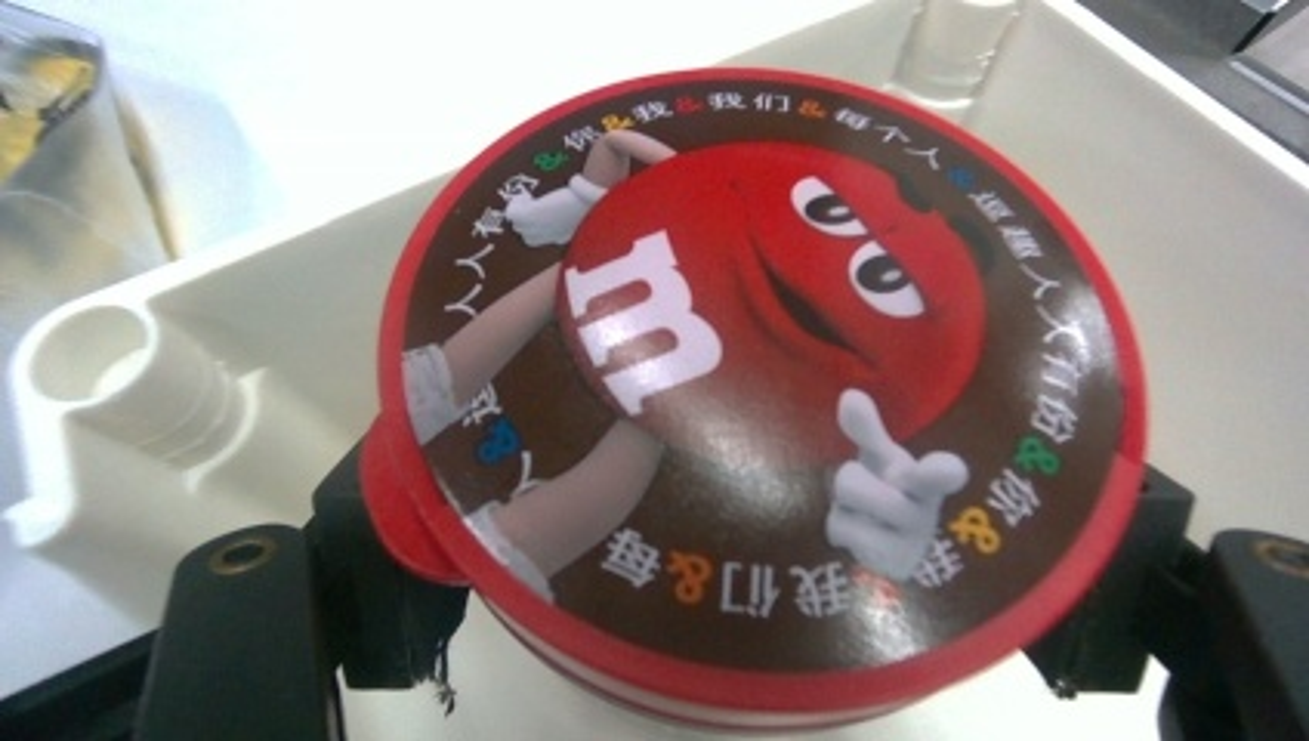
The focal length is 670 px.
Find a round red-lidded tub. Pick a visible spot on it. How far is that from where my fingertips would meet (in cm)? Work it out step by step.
Where the fingertips would meet: pixel (706, 409), depth ≈ 11.2 cm
Round red-lidded tub: pixel (757, 439), depth ≈ 4.5 cm
Ahead = object depth - fingertip depth = 4.5 - 11.2 = -6.7 cm
Right of the fingertips ≈ -0.2 cm
Down from the fingertips ≈ -0.2 cm
Total distance = √(ahead² + right² + down²) = √((-6.7)² + (-0.2)² + (-0.2)²) = 6.7 cm
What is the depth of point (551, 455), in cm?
4.5
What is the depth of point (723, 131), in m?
0.060
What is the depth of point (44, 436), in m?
0.088
